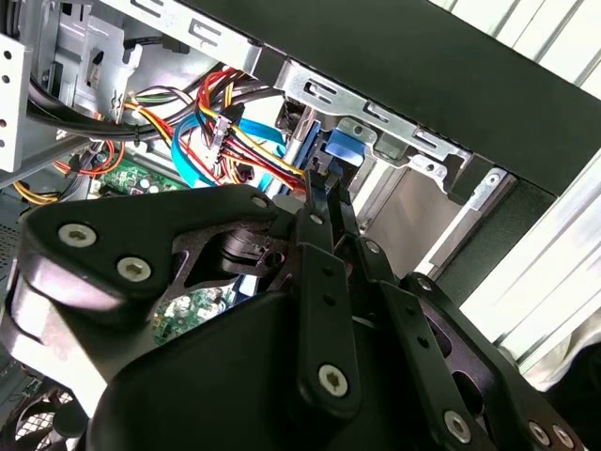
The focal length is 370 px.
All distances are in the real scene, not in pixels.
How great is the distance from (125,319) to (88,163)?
11.32 inches

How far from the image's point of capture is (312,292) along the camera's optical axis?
0.276ft

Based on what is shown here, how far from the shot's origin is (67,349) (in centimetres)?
6.7

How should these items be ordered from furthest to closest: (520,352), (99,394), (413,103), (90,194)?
(520,352) > (90,194) > (413,103) > (99,394)

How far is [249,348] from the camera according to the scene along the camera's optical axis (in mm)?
72

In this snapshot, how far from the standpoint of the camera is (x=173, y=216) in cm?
8.7

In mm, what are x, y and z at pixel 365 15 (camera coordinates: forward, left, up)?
(123, -22, 69)

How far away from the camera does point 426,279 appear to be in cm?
13.0

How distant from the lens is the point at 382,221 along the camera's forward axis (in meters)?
0.32

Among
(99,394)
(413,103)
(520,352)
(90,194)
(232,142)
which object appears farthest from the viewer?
(520,352)

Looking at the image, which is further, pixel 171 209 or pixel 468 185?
pixel 468 185

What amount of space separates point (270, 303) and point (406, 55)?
98 mm

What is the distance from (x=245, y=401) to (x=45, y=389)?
396mm

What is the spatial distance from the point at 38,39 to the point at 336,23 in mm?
170

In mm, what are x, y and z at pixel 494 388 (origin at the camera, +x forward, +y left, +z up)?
(92, -49, -41)

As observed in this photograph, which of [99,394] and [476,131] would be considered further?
[476,131]

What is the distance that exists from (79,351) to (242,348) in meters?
0.03

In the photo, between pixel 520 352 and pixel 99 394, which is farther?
pixel 520 352

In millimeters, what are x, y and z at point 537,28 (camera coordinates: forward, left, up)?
(272, -176, 144)

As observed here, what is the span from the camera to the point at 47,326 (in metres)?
0.07

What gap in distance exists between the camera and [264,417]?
2.43 inches

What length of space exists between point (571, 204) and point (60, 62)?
0.45 m

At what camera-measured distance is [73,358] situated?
66 millimetres
